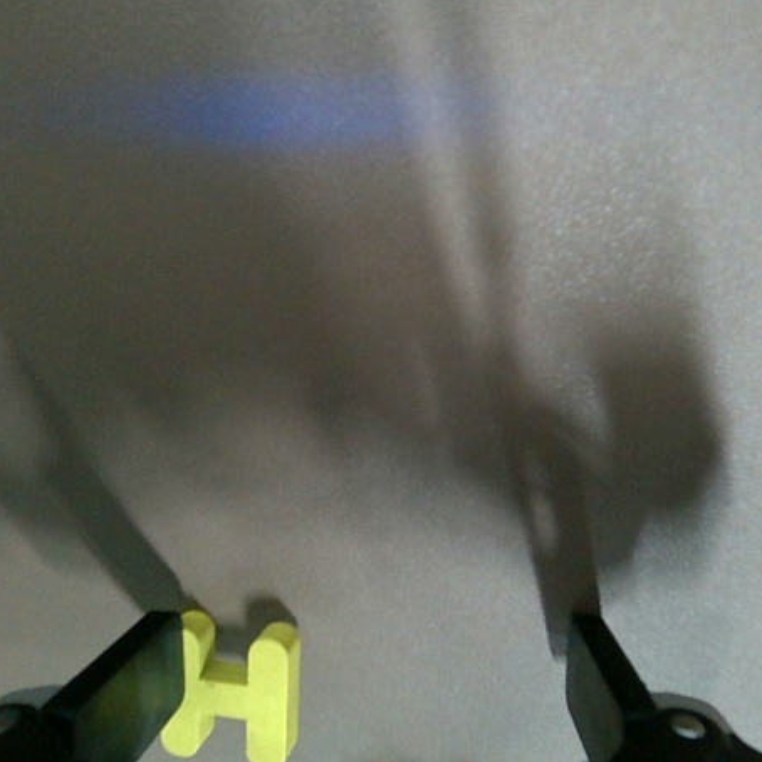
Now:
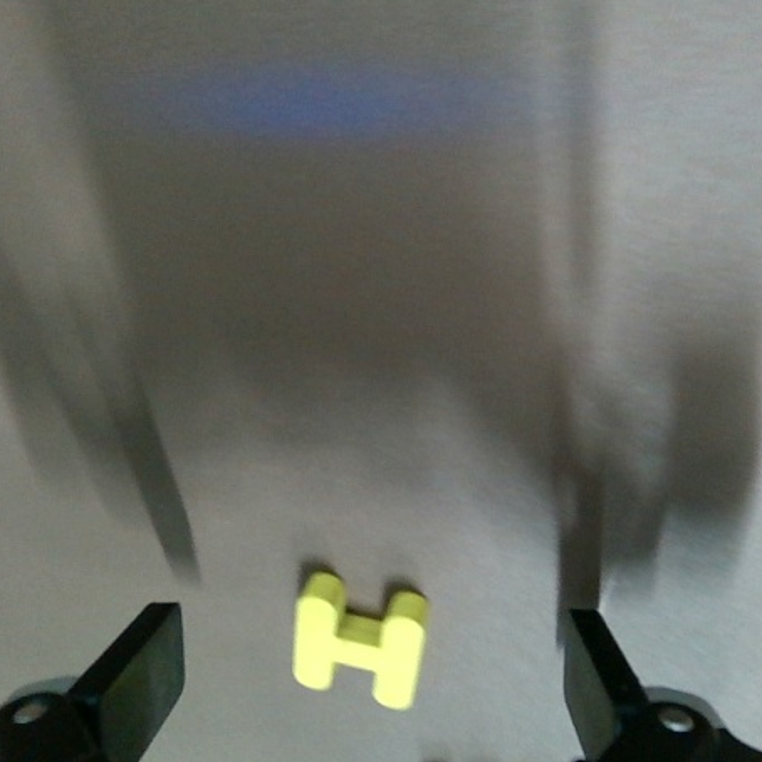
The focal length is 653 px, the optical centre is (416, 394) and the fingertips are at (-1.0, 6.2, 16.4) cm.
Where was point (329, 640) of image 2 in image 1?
[195, 686]
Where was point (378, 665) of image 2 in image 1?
[247, 709]
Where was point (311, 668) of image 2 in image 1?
[178, 729]
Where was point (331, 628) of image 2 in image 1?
[197, 671]
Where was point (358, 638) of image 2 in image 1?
[224, 678]
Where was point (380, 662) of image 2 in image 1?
[248, 704]
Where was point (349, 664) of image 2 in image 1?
[217, 714]
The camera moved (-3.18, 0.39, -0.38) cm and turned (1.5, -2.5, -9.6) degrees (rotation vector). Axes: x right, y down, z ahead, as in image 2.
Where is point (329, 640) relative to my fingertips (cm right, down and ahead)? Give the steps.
Match in image 1: (195, 686)
Lens distortion: small
Corrected for the turn = (195, 686) rotated by (-1.5, 2.5, 9.6) degrees = (177, 663)
Parallax in x = 177 - 329 = -152 px
Pixels from centre = 177 - 416 = -239 px
Depth = (focal length × move right - pixels from centre × move ahead) / parallax = (653 × (-3.18) - (-239) × (-0.38)) / (-152) = (-2076.54 - 90.82) / (-152) = -2167.36 / (-152) = 14.3 cm
Right of the camera = (x - centre x) × depth / focal length = (329 - 416) × 14.3 / 653 = -1.9 cm
Down from the camera = (y - centre y) × depth / focal length = (640 - 394) × 14.3 / 653 = 5.4 cm
From the fingertips = (right, down, depth) - fingertips = (-1.9, 5.4, 14.3) - (-1.0, 6.2, 16.4) = (-0.9, -0.8, -2.1) cm
Between the fingers? maybe
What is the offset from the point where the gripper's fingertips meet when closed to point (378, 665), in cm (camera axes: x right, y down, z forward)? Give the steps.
Match in image 1: (247, 709)
Lens distortion: small
Corrected for the turn = (247, 709) rotated by (-1.5, 2.5, 9.6) degrees = (224, 696)
Parallax in x = 224 - 378 = -154 px
Pixels from centre = 224 - 416 = -192 px
Depth = (focal length × move right - pixels from centre × move ahead) / parallax = (653 × (-3.18) - (-192) × (-0.38)) / (-154) = (-2076.54 - 72.96) / (-154) = -2149.5 / (-154) = 14.0 cm
Right of the camera = (x - centre x) × depth / focal length = (378 - 416) × 14.0 / 653 = -0.8 cm
Down from the camera = (y - centre y) × depth / focal length = (665 - 394) × 14.0 / 653 = 5.8 cm
From the fingertips = (right, down, depth) - fingertips = (-0.8, 5.8, 14.0) - (-1.0, 6.2, 16.4) = (0.2, -0.4, -2.4) cm
Between the fingers? yes
